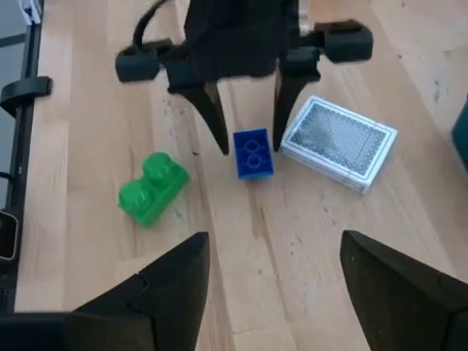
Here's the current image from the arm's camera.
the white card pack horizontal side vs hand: Right.
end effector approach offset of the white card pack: 207 mm.
